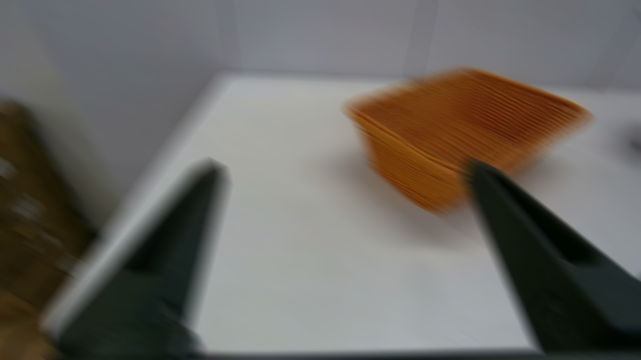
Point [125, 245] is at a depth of 34 centimetres.
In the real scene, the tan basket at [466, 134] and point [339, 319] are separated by 38 centimetres, point to point.
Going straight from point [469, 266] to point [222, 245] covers 26 centimetres.
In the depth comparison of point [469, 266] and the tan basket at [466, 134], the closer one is point [469, 266].
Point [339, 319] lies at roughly 29 centimetres from the camera.
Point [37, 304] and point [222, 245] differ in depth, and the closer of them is point [222, 245].
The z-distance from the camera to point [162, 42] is 68 centimetres.
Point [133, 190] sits 97 centimetres from the camera.
